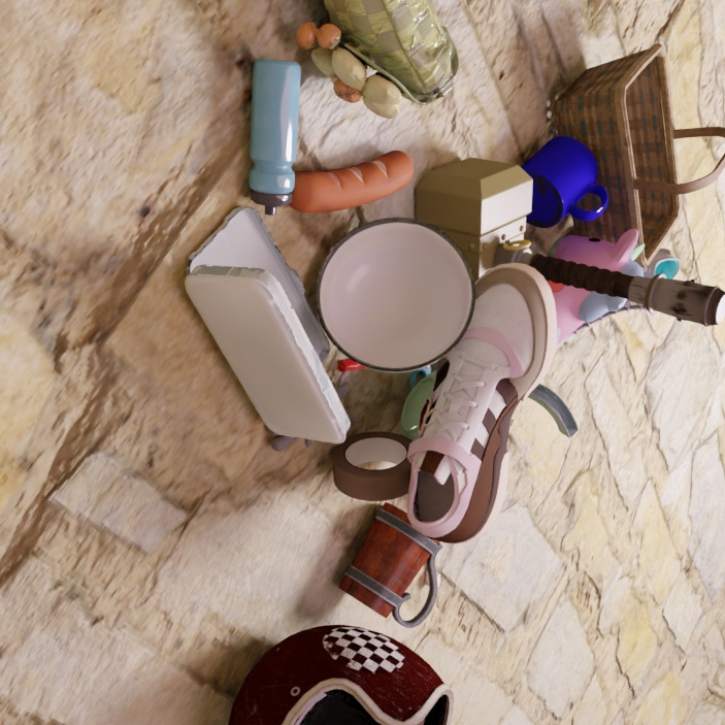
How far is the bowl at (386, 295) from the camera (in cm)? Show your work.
Opposite edges: (316, 295), (474, 295)
Actual span: about 15.6 cm
Span in pixels = 474 - 316 = 158 px
Focal length: about 950 px
Distance from the camera = focal length * actual span / span in pixels = 950 * 15.6 / 158 = 93.8 cm
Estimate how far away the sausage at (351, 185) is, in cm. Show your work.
Opposite edges: (291, 197), (414, 170)
Actual span: about 12.0 cm
Span in pixels = sqrt((414 - 291)^2 + (197 - 170)^2) = 126 px
Distance from the camera = focal length * actual span / span in pixels = 950 * 12.0 / 126 = 90.5 cm
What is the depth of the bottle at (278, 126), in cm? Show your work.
Opposite edges: (276, 59), (270, 214)
Actual span: about 13.2 cm
Span in pixels = sqrt((276 - 270)^2 + (214 - 59)^2) = 155 px
Distance from the camera = focal length * actual span / span in pixels = 950 * 13.2 / 155 = 80.9 cm
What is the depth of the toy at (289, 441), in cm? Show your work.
Opposite edges: (272, 449), (350, 386)
Actual span: about 10.1 cm
Span in pixels = sqrt((350 - 272)^2 + (449 - 386)^2) = 100 px
Distance from the camera = focal length * actual span / span in pixels = 950 * 10.1 / 100 = 96.0 cm
